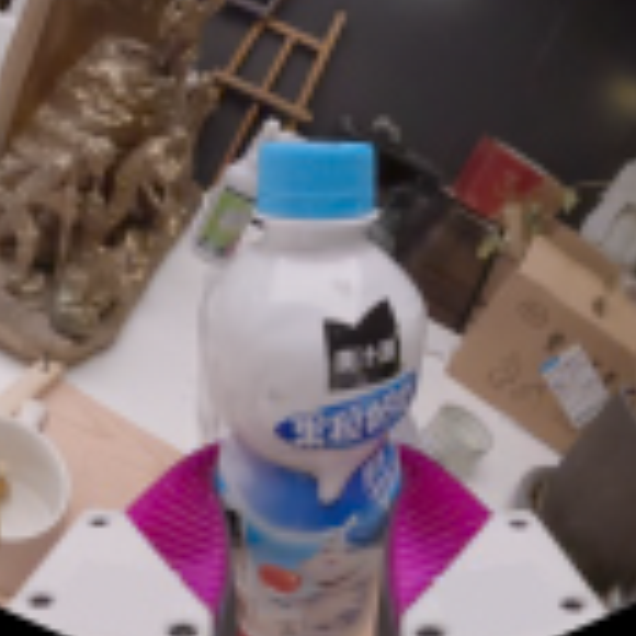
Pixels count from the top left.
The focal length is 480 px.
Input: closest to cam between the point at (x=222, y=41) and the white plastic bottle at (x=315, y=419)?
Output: The white plastic bottle at (x=315, y=419)
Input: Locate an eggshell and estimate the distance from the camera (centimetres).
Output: Eggshell not visible
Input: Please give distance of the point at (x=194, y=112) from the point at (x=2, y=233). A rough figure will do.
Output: Approximately 42 cm
